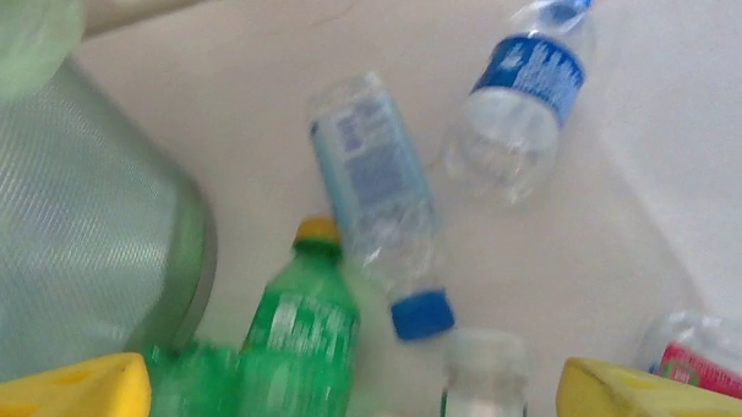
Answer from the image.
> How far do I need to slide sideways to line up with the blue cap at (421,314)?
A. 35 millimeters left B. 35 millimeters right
B
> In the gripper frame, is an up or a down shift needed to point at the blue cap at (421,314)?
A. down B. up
A
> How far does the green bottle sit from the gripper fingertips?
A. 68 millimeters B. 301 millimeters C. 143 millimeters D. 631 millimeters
C
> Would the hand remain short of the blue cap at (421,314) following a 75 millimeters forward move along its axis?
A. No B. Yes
B
